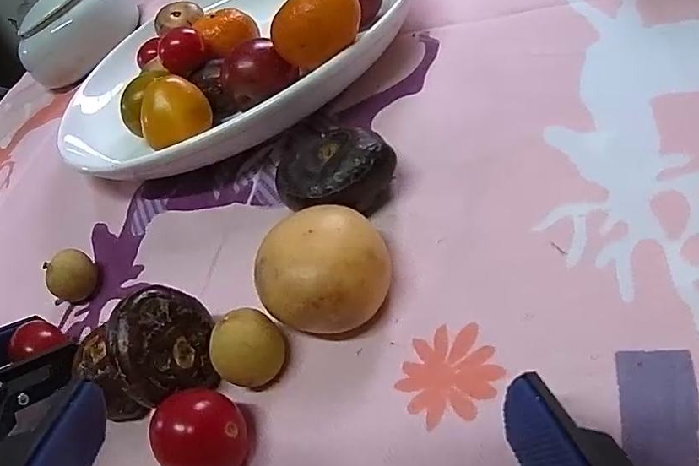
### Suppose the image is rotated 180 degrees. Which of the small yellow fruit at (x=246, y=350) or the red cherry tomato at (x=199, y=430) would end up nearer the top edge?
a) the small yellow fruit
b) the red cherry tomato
b

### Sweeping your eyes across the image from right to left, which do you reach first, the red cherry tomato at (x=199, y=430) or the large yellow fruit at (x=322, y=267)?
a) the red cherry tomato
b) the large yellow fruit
b

